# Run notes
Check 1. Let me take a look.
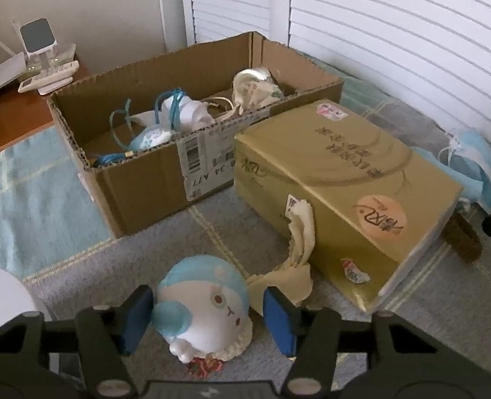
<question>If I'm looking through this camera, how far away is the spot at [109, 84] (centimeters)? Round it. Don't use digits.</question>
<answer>Twenty-seven centimetres</answer>
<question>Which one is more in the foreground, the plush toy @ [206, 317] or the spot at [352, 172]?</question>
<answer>The plush toy @ [206, 317]</answer>
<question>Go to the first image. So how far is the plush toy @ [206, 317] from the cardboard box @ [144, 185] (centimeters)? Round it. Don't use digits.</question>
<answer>Ten centimetres</answer>
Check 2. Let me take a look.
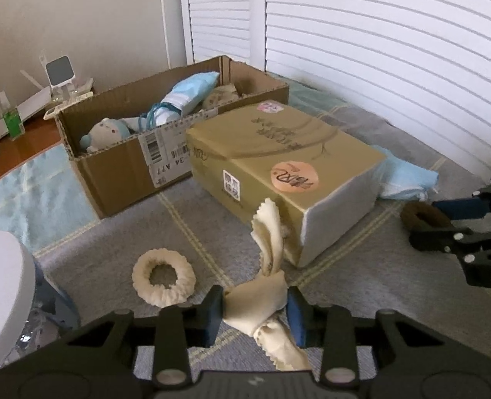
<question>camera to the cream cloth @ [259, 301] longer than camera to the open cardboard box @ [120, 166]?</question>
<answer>No</answer>
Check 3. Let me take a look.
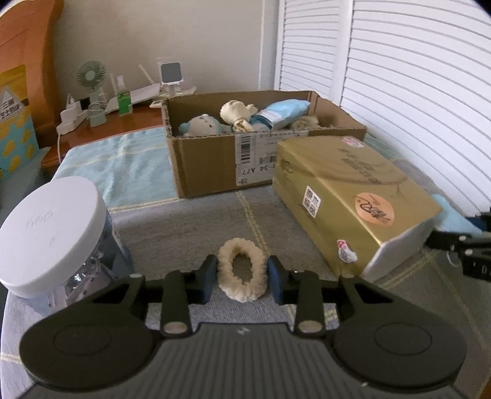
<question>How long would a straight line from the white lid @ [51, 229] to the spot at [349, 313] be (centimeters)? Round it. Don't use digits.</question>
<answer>Fifteen centimetres</answer>
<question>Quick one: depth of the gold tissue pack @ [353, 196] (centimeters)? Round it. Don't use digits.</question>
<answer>Fourteen centimetres</answer>
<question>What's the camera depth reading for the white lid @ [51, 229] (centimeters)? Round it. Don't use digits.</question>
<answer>Ten centimetres</answer>
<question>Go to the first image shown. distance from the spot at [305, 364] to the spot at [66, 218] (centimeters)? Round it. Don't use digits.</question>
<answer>Twenty-three centimetres</answer>
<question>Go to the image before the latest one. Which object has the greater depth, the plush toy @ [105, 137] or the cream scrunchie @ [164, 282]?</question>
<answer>The plush toy</answer>
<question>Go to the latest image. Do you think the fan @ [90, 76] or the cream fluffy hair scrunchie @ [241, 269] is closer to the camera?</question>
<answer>The cream fluffy hair scrunchie</answer>
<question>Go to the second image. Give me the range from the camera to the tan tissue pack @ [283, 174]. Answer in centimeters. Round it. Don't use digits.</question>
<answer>Seventeen centimetres</answer>
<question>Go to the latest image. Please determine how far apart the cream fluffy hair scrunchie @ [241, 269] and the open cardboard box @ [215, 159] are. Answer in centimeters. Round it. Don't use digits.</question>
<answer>Ten centimetres</answer>
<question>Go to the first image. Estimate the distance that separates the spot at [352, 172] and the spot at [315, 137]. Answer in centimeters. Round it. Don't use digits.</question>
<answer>Four centimetres</answer>
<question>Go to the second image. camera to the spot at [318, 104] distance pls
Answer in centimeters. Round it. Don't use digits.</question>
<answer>Thirty-eight centimetres</answer>
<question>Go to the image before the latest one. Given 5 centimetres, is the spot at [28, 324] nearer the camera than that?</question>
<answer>No</answer>
